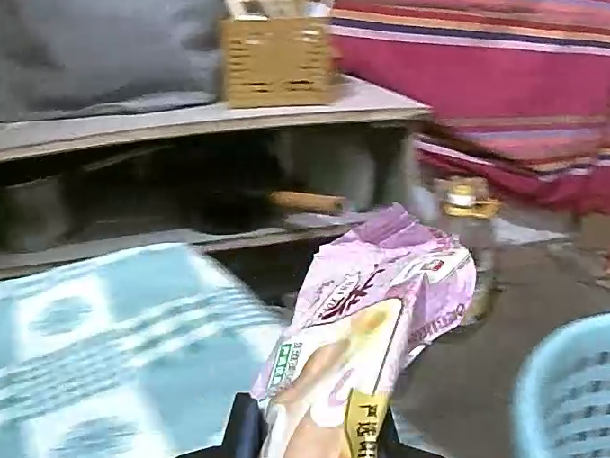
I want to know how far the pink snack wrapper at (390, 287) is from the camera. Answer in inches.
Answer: 5.1 in.
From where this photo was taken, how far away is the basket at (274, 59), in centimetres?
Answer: 75.9 cm.
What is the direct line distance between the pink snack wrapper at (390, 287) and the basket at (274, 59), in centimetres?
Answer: 70.6 cm.
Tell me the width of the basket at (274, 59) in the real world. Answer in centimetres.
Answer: 15.9 cm.
